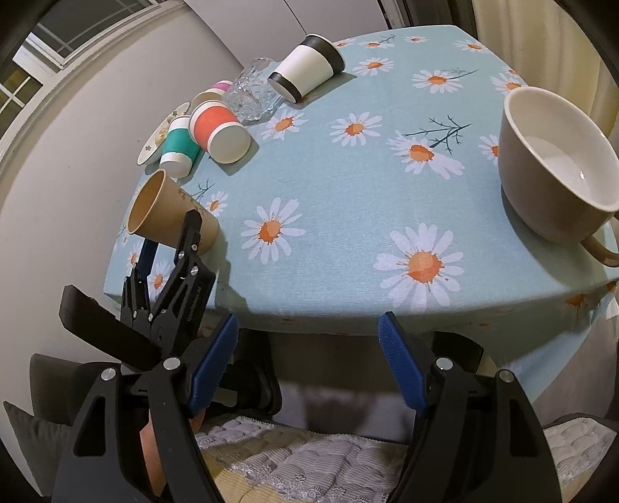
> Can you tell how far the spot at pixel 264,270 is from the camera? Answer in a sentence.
The picture puts the spot at pixel 264,270 at a depth of 20.0 cm.
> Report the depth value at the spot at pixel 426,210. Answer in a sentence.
The distance between the lens and the spot at pixel 426,210 is 15.4 cm.
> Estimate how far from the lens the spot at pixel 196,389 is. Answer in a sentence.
The spot at pixel 196,389 is at a depth of 6.4 cm.
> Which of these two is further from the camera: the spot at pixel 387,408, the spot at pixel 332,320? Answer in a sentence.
Comparing how far the spot at pixel 387,408 and the spot at pixel 332,320 are from the camera, the farther is the spot at pixel 387,408.
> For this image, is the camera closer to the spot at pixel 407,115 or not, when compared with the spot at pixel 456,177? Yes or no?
No.
